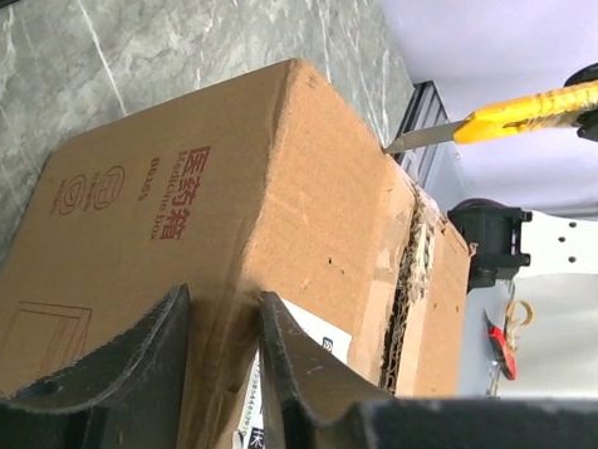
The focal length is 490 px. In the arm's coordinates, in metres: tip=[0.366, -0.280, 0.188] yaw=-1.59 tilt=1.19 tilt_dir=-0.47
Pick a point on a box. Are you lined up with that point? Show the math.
Box: at (250, 185)
Where the gripper would land if it went straight down: (222, 300)
Gap right in the picture ≈ 0.009 m
Gap up in the picture ≈ 0.037 m
Picture right, in the arm's axes = (cos(yaw), sin(yaw)) = (cos(-1.59), sin(-1.59)) = (-0.019, -1.000)
Picture up, in the arm's axes = (-sin(yaw), cos(yaw)) = (1.000, -0.019)
Move = gap right * picture right + gap up * picture up = 0.009 * (-0.019, -1.000) + 0.037 * (1.000, -0.019) = (0.037, -0.010) m
Goal = tip + move = (0.366, -0.280) + (0.037, -0.010) = (0.403, -0.290) m
Length of the move = sqrt(0.037^2 + (-0.010)^2) = 0.038 m
Lined up (within 0.02 m)? 0.038 >= 0.02, so no
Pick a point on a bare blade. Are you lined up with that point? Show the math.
Bare blade: at (426, 137)
Where the gripper would land if it went straight down: (222, 300)
Gap right in the picture ≈ 0.090 m
Gap up in the picture ≈ 0.067 m
Picture right, in the arm's axes = (cos(yaw), sin(yaw)) = (cos(-1.59), sin(-1.59)) = (-0.019, -1.000)
Picture up, in the arm's axes = (-sin(yaw), cos(yaw)) = (1.000, -0.019)
Move = gap right * picture right + gap up * picture up = 0.090 * (-0.019, -1.000) + 0.067 * (1.000, -0.019) = (0.065, -0.091) m
Goal = tip + move = (0.366, -0.280) + (0.065, -0.091) = (0.431, -0.371) m
Length of the move = sqrt(0.065^2 + (-0.091)^2) = 0.112 m
Lined up (within 0.02 m)? 0.112 >= 0.02, so no
